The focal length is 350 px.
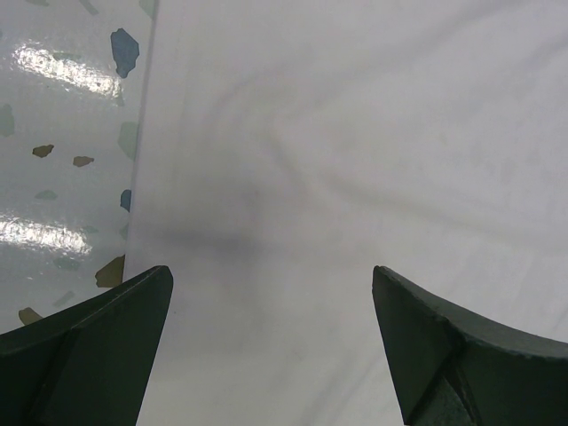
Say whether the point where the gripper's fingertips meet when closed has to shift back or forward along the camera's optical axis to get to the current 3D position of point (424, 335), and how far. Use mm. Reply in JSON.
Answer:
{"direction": "back", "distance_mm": 55}

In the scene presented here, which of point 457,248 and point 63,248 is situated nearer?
point 63,248

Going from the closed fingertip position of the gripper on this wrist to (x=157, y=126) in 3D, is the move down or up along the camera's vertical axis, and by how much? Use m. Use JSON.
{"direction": "up", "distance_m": 0.070}

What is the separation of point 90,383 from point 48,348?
2.1 cm

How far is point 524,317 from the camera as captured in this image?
12.69 inches

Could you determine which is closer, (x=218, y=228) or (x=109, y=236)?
(x=109, y=236)

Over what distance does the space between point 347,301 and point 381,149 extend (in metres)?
0.106

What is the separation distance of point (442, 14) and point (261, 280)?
21.2 centimetres

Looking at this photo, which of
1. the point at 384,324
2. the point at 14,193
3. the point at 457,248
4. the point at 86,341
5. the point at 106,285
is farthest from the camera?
the point at 457,248

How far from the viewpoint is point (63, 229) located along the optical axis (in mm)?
168

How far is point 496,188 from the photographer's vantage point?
0.910ft

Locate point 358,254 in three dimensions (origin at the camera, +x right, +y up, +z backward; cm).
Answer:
(4.7, -2.6, -23.7)

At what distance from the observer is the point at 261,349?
8.72 inches

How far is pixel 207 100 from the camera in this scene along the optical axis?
0.183 meters

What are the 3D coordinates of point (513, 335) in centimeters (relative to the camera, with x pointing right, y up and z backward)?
(5.0, -2.6, -7.6)

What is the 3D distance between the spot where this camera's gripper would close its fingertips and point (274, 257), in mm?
66

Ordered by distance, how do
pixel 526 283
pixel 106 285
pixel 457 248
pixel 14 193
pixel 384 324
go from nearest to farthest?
pixel 384 324 < pixel 14 193 < pixel 106 285 < pixel 457 248 < pixel 526 283

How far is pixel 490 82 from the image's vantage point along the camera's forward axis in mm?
255

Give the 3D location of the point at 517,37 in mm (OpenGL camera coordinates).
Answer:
(172, 134, -258)

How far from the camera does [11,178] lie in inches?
6.17

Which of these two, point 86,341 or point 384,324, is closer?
point 86,341

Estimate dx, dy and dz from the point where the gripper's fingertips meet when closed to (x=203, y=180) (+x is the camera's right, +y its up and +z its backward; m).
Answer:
(-0.039, 0.044, -0.041)

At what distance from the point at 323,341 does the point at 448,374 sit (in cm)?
16.8

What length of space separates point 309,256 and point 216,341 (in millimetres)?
77

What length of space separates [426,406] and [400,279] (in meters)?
0.042

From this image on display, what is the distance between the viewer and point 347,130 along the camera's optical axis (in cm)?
21.7

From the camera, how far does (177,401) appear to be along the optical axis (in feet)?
0.678
